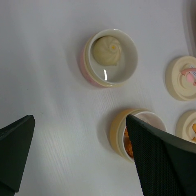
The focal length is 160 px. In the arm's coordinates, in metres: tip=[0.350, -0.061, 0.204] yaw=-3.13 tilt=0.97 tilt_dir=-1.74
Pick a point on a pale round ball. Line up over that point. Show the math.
Pale round ball: at (106, 50)
Going straight down, the gripper lands at: (56, 114)
Offset right in the image ≈ 0.089 m
Offset up in the image ≈ 0.124 m
Image right, in the arm's axes = (cos(yaw), sin(yaw)) = (cos(-3.13), sin(-3.13)) = (-1.000, -0.012)
Image up, in the arm's axes = (-sin(yaw), cos(yaw)) = (0.012, -1.000)
Move = offset right × image right + offset up × image up = 0.089 × (-1.000, -0.012) + 0.124 × (0.012, -1.000) = (-0.088, -0.125) m
Target = tip + move = (0.350, -0.061) + (-0.088, -0.125) = (0.262, -0.186) m
Distance to move = √((-0.088)² + (-0.125)²) = 0.153 m
Lined up already (within 0.02 m)? 0.153 ≥ 0.02, so no
